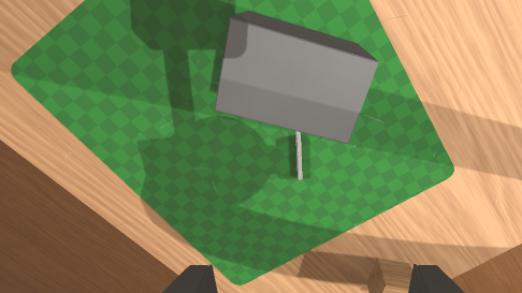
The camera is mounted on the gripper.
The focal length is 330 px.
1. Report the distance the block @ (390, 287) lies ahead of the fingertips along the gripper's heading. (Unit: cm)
15 cm more.
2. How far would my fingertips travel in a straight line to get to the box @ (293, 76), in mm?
Close to 119 mm.
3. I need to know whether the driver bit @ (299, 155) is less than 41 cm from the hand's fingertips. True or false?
true
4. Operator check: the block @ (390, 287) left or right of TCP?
Right.
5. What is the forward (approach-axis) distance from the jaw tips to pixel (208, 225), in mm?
180 mm or so.
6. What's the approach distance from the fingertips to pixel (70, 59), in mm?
Pixel (70, 59) is 181 mm ahead.
